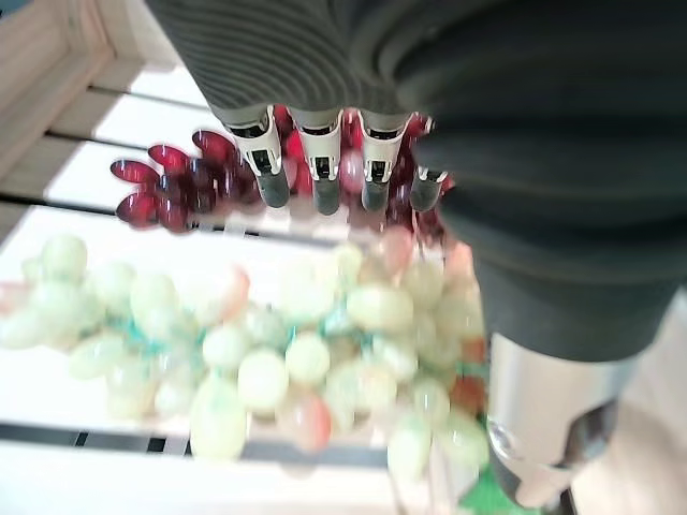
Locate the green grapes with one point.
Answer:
(267, 355)

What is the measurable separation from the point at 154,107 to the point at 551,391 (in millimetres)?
349

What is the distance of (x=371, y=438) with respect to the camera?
0.17 meters

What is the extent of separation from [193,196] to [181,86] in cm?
15.3

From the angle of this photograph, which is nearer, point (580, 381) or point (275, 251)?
point (580, 381)

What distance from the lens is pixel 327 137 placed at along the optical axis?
13.3 centimetres

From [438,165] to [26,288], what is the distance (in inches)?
8.18

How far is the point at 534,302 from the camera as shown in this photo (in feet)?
0.20

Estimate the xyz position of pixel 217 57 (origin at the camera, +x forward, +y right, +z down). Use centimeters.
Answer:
(6.7, -2.7, -4.4)

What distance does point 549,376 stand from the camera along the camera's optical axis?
0.07 m

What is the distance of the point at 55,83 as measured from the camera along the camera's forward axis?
26.6 centimetres

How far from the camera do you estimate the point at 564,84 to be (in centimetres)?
4.6

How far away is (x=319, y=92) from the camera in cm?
7.7

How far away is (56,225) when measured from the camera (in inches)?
8.33

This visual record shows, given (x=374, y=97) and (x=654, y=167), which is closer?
(x=654, y=167)

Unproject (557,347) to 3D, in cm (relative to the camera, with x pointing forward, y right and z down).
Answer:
(6.2, 3.8, 1.2)

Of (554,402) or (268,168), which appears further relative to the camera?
(268,168)
